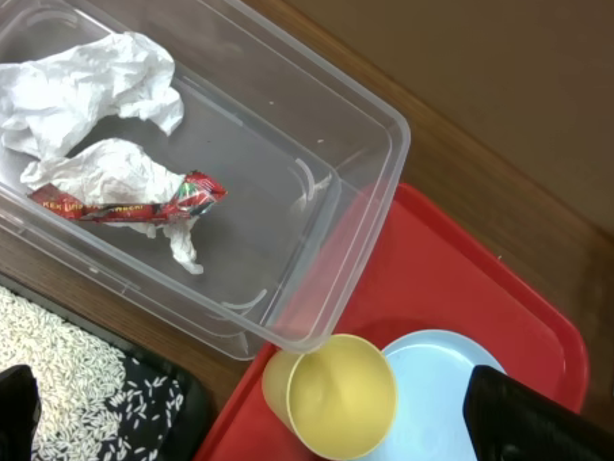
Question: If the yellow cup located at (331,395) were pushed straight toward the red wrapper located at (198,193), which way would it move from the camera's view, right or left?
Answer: Left

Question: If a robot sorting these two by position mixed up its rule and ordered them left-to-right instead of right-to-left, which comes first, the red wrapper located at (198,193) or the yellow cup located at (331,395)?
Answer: The red wrapper

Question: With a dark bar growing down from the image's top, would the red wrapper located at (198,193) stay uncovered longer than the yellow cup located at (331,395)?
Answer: No

